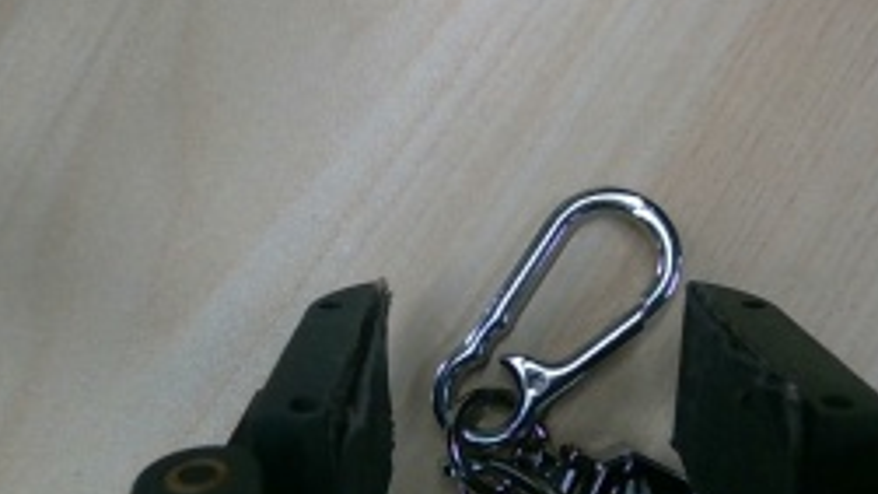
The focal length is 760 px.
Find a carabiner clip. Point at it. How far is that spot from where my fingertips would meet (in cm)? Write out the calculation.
Where the fingertips would meet: at (540, 338), depth ≈ 11.4 cm
Carabiner clip: at (543, 380), depth ≈ 11.5 cm
Forward = object depth − fingertip depth = 11.5 − 11.4 = 0.1 cm
Right of the fingertips ≈ 0.1 cm
Down from the fingertips ≈ 0.6 cm
Total distance = √(forward² + right² + down²) = √(0.1² + 0.1² + 0.6²) = 0.6 cm
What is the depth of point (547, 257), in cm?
11.8
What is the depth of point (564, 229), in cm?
11.8
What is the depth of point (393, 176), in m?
0.12
